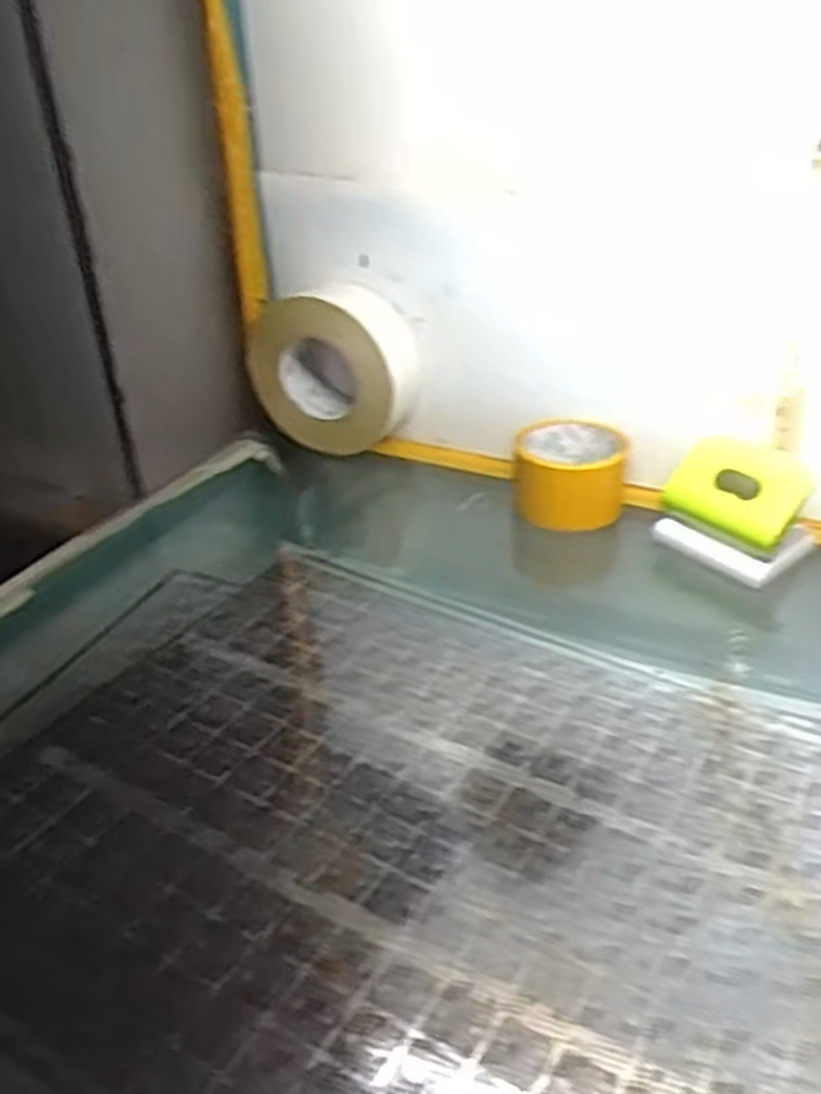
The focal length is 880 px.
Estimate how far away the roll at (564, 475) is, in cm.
72.6
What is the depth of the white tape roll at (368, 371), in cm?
77.8
